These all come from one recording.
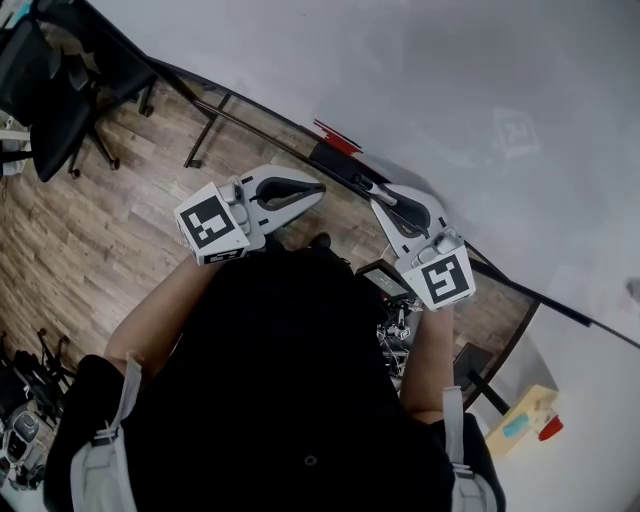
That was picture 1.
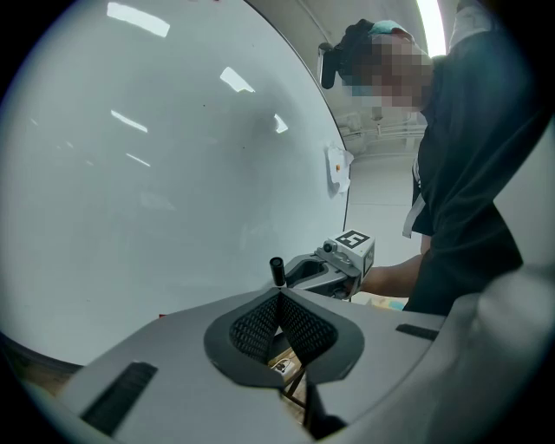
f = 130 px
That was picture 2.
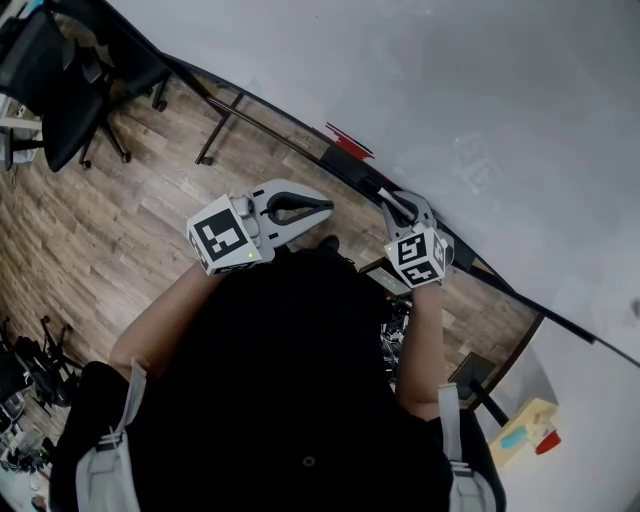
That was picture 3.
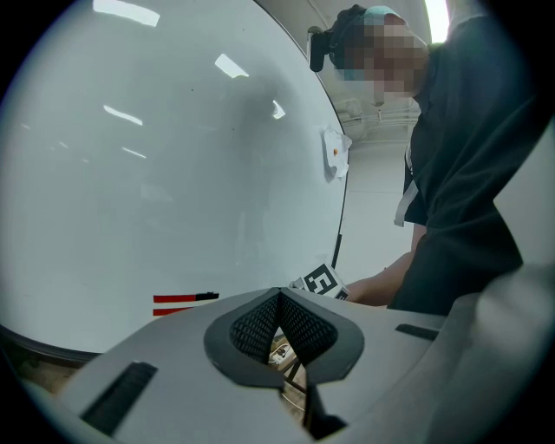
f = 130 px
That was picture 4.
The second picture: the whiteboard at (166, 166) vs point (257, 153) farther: Point (257, 153)
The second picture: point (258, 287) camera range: 23.0 cm
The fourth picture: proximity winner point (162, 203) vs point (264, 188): Point (162, 203)
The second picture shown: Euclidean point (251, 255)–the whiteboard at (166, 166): 17.4 cm
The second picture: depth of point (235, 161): 17.7 cm
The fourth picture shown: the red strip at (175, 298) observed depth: 13.4 cm
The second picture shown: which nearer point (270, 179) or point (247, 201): Point (247, 201)
